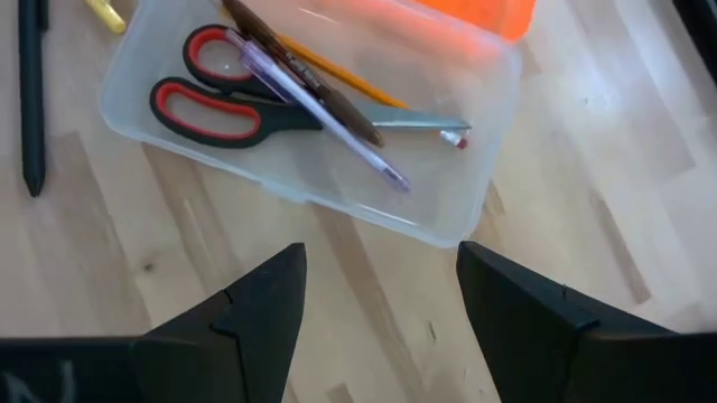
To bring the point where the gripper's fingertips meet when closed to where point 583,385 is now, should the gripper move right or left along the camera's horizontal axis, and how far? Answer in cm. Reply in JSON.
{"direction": "right", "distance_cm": 2.7}

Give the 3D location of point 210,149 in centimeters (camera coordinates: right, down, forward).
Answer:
(-9.0, -3.2, 22.3)

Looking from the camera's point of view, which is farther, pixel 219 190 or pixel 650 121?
pixel 650 121

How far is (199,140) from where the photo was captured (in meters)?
0.216

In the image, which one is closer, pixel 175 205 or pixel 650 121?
pixel 175 205

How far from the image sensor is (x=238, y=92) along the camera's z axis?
225 mm

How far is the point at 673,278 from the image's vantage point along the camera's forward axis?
0.867ft

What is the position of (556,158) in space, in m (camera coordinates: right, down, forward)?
(0.143, -0.031, 0.262)

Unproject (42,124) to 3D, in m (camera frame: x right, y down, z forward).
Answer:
(-0.183, -0.045, 0.210)

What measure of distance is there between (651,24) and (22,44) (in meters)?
0.441

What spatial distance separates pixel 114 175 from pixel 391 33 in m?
0.196

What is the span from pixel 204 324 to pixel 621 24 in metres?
0.362

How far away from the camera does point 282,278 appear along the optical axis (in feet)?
0.265

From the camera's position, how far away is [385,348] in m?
0.226

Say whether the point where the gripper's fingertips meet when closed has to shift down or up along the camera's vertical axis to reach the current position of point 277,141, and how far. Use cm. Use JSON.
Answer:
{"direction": "up", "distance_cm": 5.6}

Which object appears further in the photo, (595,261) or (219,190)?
(595,261)

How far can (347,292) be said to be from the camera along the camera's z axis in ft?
0.743

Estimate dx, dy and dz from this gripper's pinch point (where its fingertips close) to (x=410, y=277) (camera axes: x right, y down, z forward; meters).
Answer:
(0.023, 0.030, 0.125)

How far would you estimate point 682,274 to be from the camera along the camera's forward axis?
26.6cm

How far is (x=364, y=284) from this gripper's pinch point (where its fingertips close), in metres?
0.124

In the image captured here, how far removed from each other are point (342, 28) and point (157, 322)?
21.7 centimetres

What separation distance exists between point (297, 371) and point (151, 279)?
0.101 metres

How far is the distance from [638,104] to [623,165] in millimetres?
51

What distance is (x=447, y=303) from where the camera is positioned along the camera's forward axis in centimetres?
23.6

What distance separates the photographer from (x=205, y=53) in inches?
8.87
